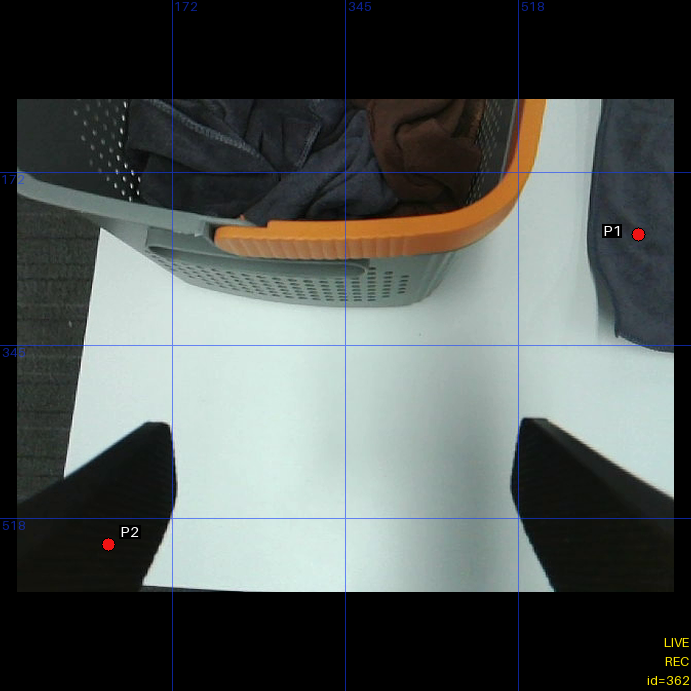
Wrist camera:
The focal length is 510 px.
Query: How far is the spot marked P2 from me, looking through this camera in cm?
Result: Around 8.9 cm.
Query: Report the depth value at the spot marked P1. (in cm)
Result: 41.2 cm, roughly.
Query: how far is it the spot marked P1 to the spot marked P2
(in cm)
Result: Just about 44.1 cm.
